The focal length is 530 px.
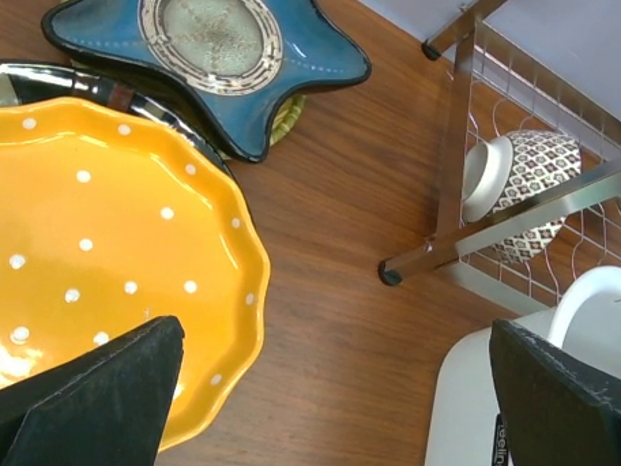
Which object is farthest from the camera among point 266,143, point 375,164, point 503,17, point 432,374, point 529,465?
point 503,17

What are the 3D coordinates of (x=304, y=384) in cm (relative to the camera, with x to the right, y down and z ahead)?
(-0.4, 11.0, 38.6)

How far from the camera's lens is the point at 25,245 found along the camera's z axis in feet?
0.92

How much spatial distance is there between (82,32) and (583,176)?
0.30 metres

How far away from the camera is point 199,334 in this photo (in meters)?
0.30

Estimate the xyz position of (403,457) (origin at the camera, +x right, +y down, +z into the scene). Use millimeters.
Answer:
(73, 175, 406)

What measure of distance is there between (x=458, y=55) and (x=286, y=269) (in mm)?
291

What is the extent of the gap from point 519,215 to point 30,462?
0.994 feet

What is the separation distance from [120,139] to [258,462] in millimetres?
222

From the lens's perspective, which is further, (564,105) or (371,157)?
(564,105)

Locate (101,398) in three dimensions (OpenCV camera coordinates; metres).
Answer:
(-0.040, 0.031, 0.104)

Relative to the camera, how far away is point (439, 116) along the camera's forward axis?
0.54 meters

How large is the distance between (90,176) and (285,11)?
207 mm

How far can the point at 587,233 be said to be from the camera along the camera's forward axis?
536 millimetres

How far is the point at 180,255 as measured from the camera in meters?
0.31

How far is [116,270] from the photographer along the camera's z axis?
11.65 inches

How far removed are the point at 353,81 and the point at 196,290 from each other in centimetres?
19.7

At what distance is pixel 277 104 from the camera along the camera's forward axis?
0.36 m

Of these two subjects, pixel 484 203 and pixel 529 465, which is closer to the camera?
pixel 529 465

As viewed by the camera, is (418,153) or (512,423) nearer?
(512,423)

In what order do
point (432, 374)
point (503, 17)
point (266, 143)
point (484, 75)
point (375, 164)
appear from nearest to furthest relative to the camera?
point (266, 143)
point (432, 374)
point (375, 164)
point (503, 17)
point (484, 75)

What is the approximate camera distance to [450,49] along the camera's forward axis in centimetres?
56.3

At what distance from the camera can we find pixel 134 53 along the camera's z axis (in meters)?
0.35
